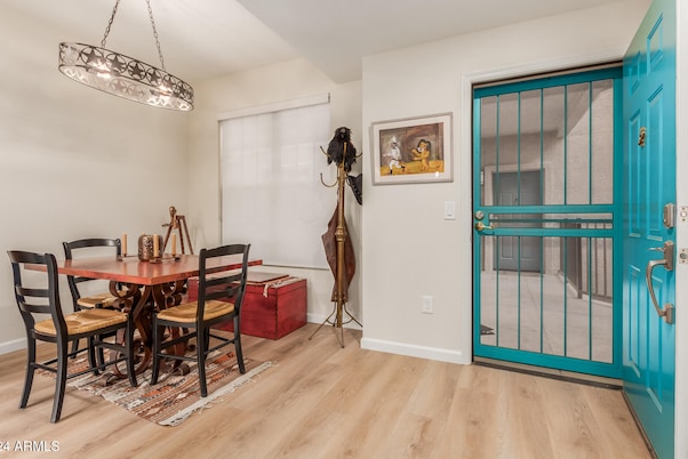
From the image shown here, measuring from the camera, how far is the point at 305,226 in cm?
360

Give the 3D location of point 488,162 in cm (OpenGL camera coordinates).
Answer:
(109, 51, -253)

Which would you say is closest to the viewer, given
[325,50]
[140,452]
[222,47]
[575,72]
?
[140,452]

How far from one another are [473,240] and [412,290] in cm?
62

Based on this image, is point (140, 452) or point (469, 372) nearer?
point (140, 452)

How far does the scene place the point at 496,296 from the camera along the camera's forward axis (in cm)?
259

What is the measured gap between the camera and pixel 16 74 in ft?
9.03

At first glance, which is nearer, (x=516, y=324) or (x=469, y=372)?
(x=469, y=372)

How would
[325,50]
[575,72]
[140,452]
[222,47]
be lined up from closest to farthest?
[140,452] → [575,72] → [325,50] → [222,47]

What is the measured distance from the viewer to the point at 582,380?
2.22 metres

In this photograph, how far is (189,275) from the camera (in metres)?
1.98

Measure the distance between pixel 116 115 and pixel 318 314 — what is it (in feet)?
9.71

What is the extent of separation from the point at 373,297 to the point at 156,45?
3181 mm

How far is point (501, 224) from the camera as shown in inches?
98.5

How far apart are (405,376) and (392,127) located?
188cm

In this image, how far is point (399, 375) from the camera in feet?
7.76

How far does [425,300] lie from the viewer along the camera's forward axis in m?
2.63

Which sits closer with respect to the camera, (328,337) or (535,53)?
(535,53)

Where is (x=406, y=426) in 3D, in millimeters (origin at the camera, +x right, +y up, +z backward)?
(326, -1033, -1777)

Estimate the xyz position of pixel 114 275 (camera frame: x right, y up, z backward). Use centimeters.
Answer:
(-125, -25, -184)

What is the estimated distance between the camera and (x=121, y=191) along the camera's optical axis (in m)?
3.54

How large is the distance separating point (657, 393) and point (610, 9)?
2205 millimetres

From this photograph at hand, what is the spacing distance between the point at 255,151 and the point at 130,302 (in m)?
2.17
